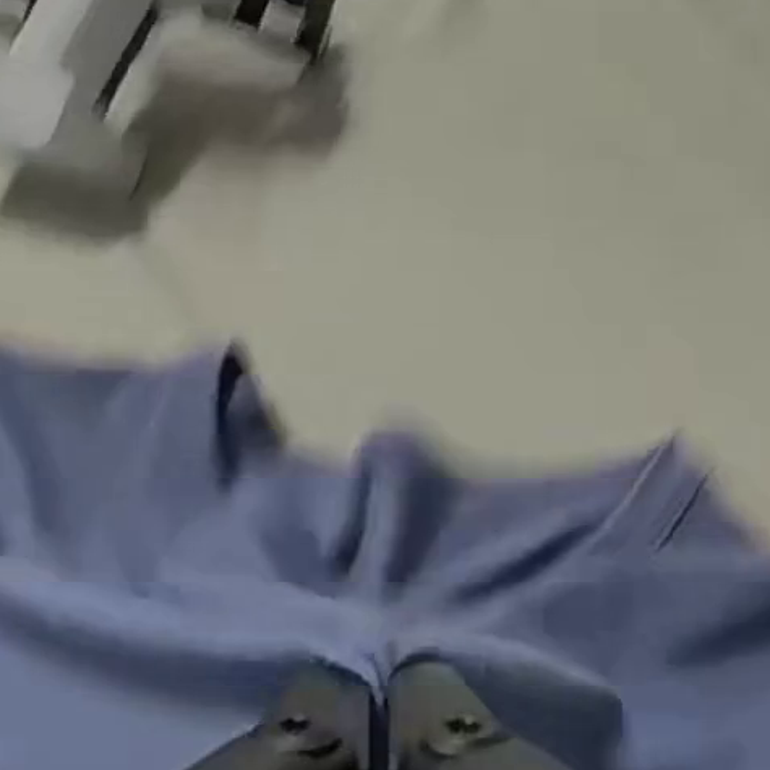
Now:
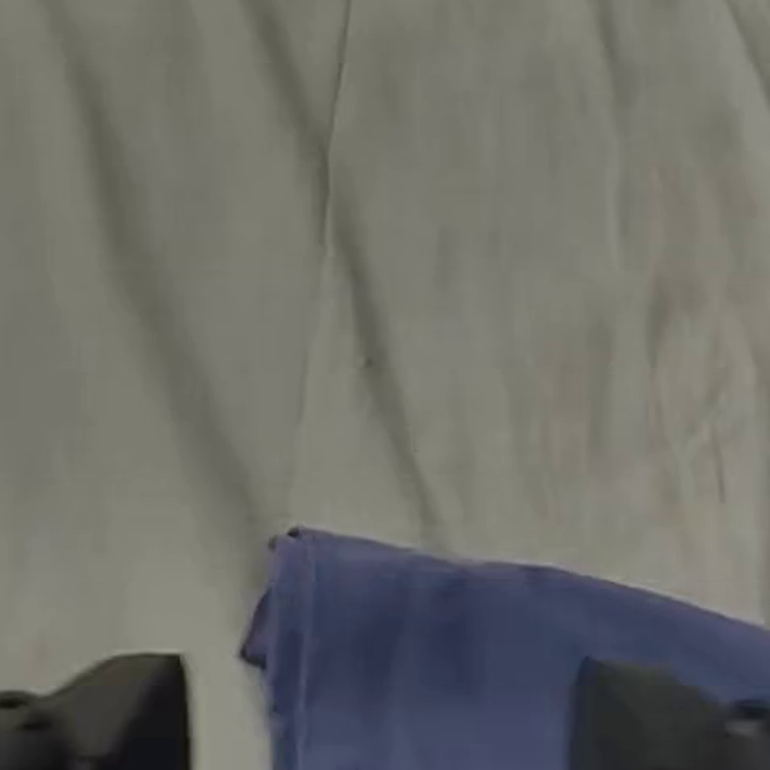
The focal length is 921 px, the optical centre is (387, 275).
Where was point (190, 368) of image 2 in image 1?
out of view
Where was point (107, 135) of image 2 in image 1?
out of view
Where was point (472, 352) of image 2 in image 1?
out of view
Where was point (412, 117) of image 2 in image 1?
out of view
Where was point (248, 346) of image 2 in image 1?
out of view
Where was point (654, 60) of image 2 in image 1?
out of view
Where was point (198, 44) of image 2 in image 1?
out of view
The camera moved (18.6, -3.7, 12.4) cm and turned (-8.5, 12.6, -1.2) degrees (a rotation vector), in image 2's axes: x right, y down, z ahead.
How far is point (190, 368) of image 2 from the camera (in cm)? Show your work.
In image 1: out of view, so can't triangulate
Estimated depth ≈ 25.3 cm
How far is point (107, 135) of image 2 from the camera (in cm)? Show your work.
In image 1: out of view, so can't triangulate
Estimated depth ≈ 30.7 cm
